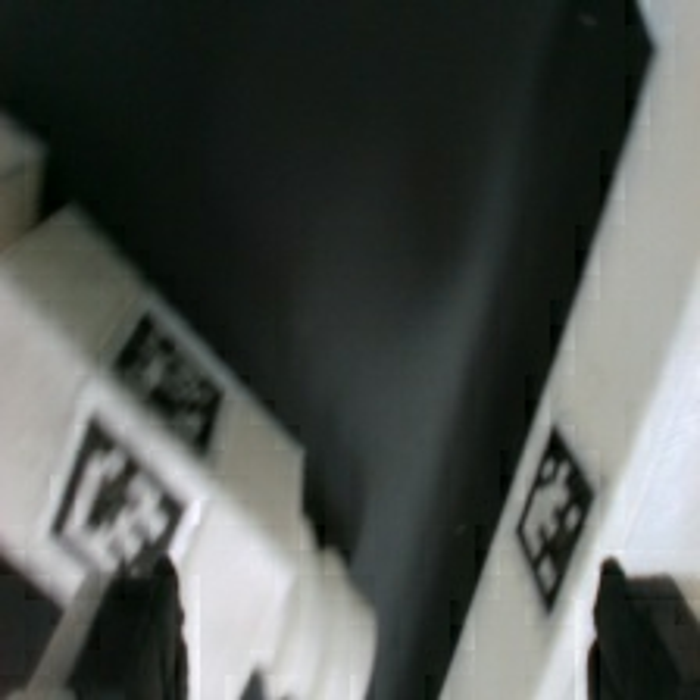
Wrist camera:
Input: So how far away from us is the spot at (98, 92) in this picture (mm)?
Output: 108 mm
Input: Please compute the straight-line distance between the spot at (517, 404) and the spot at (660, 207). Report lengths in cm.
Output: 4.1 cm
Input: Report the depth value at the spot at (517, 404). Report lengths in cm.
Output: 12.8 cm
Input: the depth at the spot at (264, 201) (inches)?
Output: 4.5 in
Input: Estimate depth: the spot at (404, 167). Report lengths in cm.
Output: 11.5 cm
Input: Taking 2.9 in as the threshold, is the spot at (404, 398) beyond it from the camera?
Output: yes
